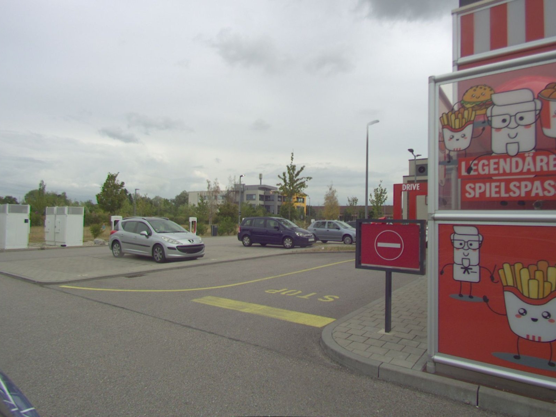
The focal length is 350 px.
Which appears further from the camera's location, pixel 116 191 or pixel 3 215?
pixel 116 191

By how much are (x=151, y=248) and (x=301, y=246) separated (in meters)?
7.86

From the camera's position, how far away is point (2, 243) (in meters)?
17.6

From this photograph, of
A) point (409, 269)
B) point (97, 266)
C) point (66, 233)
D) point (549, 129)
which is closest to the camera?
point (549, 129)

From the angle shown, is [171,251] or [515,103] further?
[171,251]

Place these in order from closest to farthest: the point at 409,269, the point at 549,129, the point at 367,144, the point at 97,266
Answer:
the point at 549,129 < the point at 409,269 < the point at 97,266 < the point at 367,144

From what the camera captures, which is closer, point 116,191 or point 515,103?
point 515,103

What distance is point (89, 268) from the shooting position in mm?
10487

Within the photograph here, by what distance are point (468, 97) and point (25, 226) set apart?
21343 millimetres

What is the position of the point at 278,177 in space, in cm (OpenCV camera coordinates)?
(3, -186, 2147)

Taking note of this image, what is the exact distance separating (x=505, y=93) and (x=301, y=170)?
18.9 m

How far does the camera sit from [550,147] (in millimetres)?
2645

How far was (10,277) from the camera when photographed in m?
8.58

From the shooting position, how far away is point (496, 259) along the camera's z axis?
278 cm

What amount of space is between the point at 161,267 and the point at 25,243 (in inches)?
494

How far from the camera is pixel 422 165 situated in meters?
45.1

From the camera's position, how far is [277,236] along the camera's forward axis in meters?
17.8

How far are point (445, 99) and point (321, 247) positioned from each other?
655 inches

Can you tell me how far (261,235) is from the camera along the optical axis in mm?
18406

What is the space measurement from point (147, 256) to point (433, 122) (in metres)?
10.9

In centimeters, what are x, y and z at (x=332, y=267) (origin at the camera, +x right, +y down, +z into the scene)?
(166, 175, 1057)

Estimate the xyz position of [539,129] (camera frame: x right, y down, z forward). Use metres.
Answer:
(2.00, -0.59, 2.68)

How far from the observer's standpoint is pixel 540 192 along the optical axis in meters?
2.64
